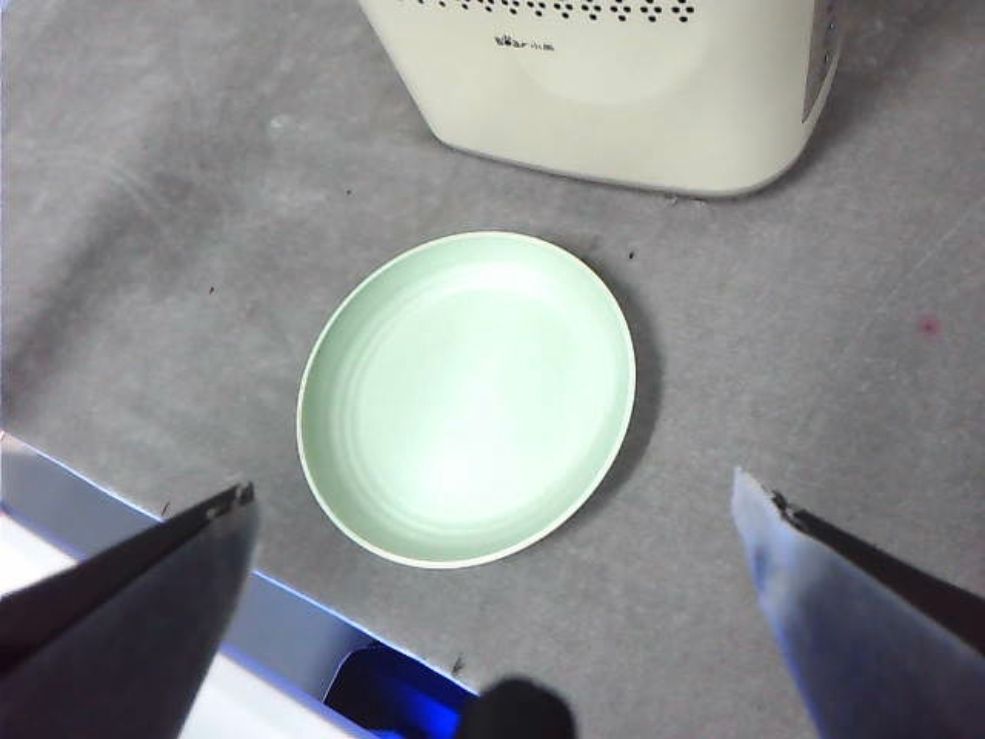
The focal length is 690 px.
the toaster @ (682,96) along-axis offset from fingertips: 23 cm
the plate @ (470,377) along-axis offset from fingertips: 26 cm
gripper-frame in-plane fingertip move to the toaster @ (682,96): Right: 8 cm, up: 7 cm
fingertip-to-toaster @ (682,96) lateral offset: Right: 8 cm
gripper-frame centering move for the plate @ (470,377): Left: 2 cm, down: 8 cm
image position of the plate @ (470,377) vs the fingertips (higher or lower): Higher
